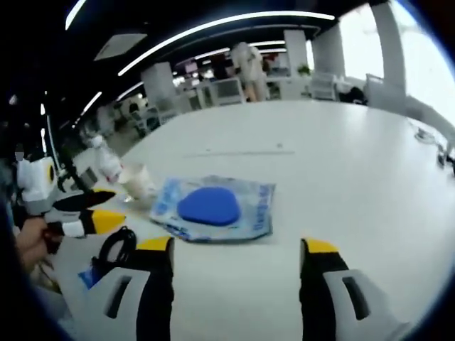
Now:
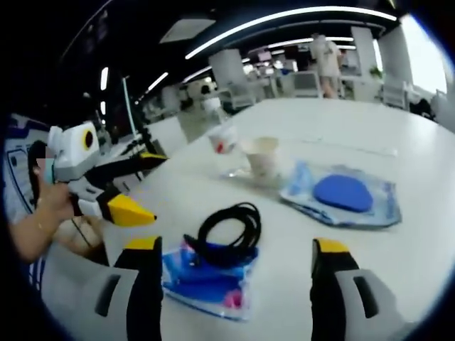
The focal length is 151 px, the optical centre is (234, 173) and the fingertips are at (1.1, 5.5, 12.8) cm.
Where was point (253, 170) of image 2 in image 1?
[131, 195]
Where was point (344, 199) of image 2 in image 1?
[206, 213]
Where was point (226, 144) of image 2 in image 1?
[111, 175]
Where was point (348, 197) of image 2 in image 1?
[211, 211]
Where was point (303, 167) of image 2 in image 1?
[174, 185]
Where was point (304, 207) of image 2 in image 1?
[167, 225]
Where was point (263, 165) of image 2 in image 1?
[135, 190]
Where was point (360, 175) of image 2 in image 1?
[232, 184]
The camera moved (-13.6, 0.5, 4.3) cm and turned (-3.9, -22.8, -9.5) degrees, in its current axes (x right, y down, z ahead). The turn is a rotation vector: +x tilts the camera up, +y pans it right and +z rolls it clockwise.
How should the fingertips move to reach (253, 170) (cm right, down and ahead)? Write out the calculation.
Same point in image 1: (131, 195)
Lens distortion: too large to triangulate
Depth by eye: about 27.9 cm
Right of the camera: about 3.5 cm
Down from the camera: about -0.4 cm
From the fingertips = (right, down, depth) - fingertips = (3.5, -0.4, 27.9) - (1.1, 5.5, 12.8) = (2.4, -5.9, 15.1) cm
Would closing now pinch that exact spot? no
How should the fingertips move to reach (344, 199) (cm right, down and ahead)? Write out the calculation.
Same point in image 1: (206, 213)
Lens distortion: too large to triangulate
Depth by eye: about 19.2 cm
Right of the camera: about 17.5 cm
Down from the camera: about 4.2 cm
From the fingertips = (right, down, depth) - fingertips = (17.5, 4.2, 19.2) - (1.1, 5.5, 12.8) = (16.4, -1.3, 6.4) cm
Would closing now pinch that exact spot? no
